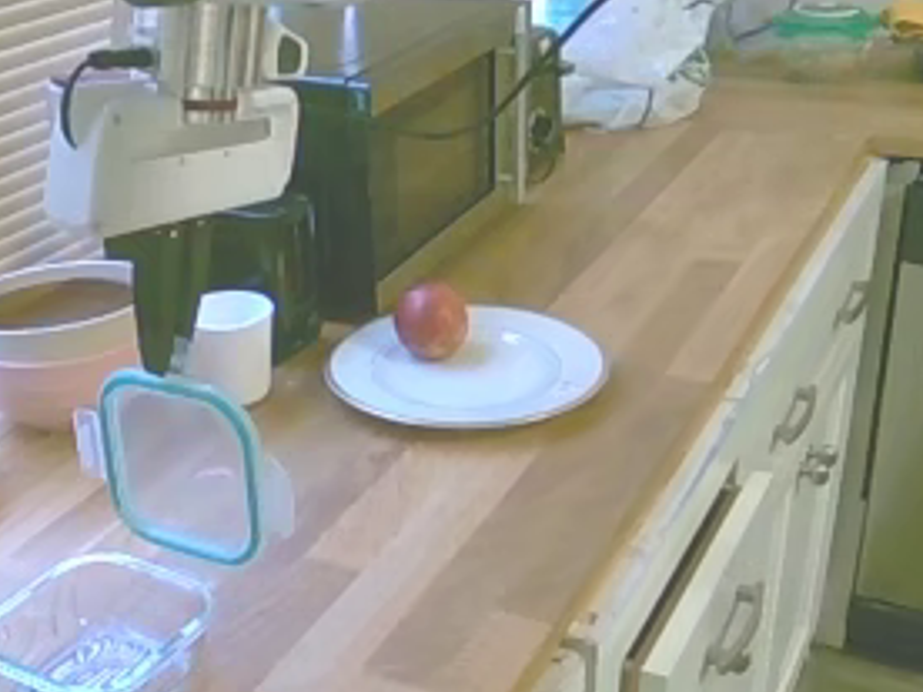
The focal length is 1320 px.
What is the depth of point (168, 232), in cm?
76.9
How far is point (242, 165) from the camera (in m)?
0.801
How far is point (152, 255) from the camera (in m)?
0.778
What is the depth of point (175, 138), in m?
0.742
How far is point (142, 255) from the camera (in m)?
0.783
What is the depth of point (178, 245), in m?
0.781
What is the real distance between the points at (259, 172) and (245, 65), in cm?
9.9
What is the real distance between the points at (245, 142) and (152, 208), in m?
0.093
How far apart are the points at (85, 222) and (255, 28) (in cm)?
14.6
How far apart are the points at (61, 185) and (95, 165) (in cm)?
2.3
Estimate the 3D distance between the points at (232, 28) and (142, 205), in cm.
10.8
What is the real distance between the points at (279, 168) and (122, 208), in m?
0.155
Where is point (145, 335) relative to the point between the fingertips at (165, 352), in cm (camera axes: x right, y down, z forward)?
-1.1, -1.0, -0.9
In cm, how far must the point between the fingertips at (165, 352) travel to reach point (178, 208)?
10.1
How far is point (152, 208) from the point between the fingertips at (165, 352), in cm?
11.3
